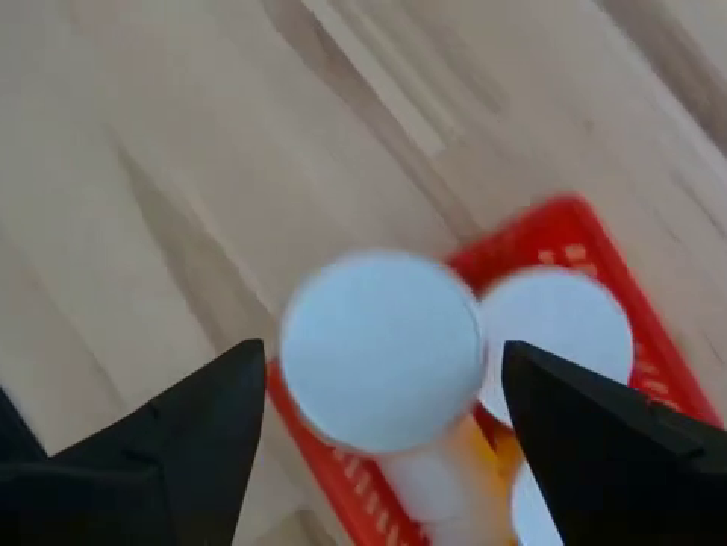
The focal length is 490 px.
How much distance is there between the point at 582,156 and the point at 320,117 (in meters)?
0.107

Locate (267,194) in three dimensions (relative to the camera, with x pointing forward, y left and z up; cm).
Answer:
(21.2, 4.2, 3.4)

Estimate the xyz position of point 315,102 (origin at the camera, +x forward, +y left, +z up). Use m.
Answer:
(0.209, 0.021, 0.073)

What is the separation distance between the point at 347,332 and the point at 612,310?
0.254ft

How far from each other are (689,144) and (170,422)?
0.208 m

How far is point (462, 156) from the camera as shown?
202 mm

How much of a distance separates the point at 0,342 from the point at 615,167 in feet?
0.950

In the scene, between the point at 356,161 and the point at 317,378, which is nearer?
the point at 317,378

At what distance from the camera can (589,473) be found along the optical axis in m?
0.076

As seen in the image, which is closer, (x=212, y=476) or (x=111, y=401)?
(x=212, y=476)

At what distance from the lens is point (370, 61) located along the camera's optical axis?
205mm

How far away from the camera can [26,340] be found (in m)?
0.230

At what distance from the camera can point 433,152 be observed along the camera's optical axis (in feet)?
0.667

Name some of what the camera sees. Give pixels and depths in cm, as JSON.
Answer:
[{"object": "white cap", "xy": [380, 352], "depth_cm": 10.8}, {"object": "basket", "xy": [579, 241], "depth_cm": 14.4}]

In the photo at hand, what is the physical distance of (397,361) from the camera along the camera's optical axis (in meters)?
0.107

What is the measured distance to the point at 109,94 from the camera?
0.221m

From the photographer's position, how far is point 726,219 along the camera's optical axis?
191mm

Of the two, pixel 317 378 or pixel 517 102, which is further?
pixel 517 102
